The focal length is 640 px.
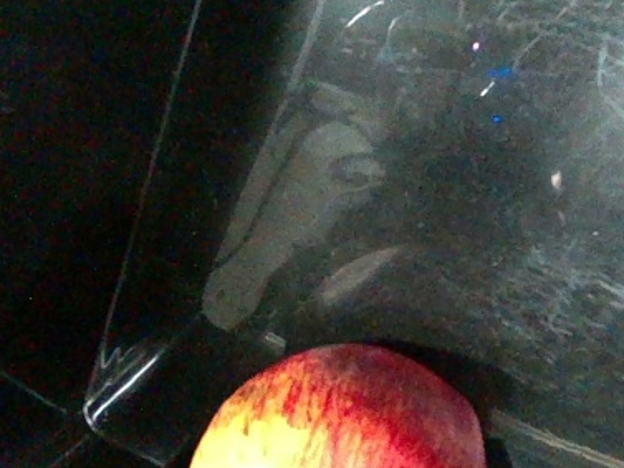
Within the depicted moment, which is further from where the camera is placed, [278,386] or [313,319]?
[313,319]

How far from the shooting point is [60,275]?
0.544ft

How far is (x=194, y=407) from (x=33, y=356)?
1.94 inches

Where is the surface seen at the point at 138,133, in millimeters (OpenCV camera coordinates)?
(-43, -25, 166)

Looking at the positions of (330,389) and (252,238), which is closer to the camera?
(330,389)

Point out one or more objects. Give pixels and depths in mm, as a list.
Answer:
- glossy box floor [595,227]: 145 mm

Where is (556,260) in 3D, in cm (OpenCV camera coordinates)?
(5.9, 0.6, 15.0)

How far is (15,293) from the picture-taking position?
0.153m

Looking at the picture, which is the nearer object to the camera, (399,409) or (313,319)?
(399,409)

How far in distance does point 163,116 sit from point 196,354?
69 millimetres

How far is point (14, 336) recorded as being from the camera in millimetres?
161

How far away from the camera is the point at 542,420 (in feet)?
0.533

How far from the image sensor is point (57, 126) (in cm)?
13.9

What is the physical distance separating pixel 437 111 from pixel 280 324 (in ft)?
0.240

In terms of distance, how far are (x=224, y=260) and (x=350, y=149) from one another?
4.9 cm

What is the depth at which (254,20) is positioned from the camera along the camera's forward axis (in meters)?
0.159

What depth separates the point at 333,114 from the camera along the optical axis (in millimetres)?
159

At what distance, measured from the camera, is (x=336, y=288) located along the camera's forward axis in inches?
6.75
